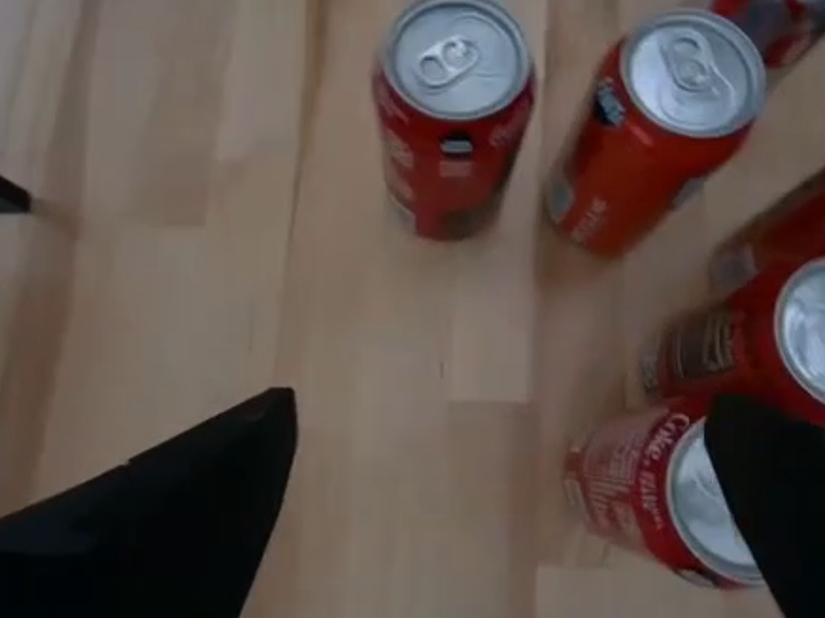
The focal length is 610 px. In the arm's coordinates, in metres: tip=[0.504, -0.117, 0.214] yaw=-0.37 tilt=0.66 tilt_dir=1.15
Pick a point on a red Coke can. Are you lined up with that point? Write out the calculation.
Red Coke can: at (814, 344)
Spot straight below the gripper: (455, 479)
Gap right in the image ≈ 0.116 m
Gap up in the image ≈ 0.038 m
Image right, in the arm's axes = (cos(yaw), sin(yaw)) = (cos(-0.37), sin(-0.37)) = (0.932, -0.362)
Image up, in the arm's axes = (-sin(yaw), cos(yaw)) = (0.362, 0.932)
Move = gap right × image right + gap up × image up = 0.116 × (0.932, -0.362) + 0.038 × (0.362, 0.932) = (0.122, -0.007) m
New position = tip + move = (0.504, -0.117) + (0.122, -0.007) = (0.626, -0.124) m
Length of the move = √(0.122² + (-0.007)²) = 0.122 m
Lined up (within 0.02 m)? 0.122 ≥ 0.02, so no
